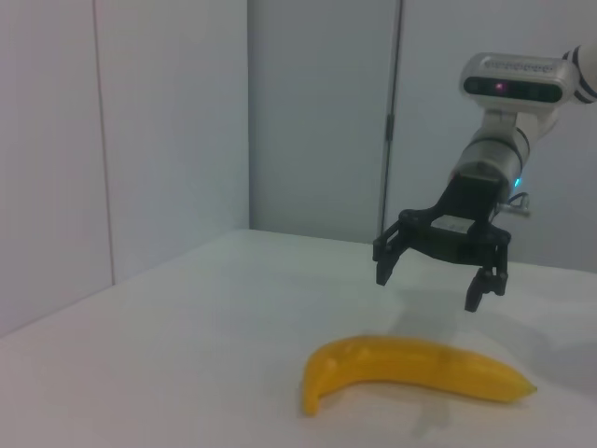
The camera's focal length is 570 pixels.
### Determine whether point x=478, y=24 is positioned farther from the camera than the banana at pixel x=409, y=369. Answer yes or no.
Yes.

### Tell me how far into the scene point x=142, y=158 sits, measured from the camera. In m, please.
0.75 m.

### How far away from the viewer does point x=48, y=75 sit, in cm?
59 cm.

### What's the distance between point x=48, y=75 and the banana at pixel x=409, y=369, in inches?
18 in.

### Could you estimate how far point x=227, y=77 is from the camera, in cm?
92 cm.

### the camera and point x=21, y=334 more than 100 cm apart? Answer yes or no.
No.

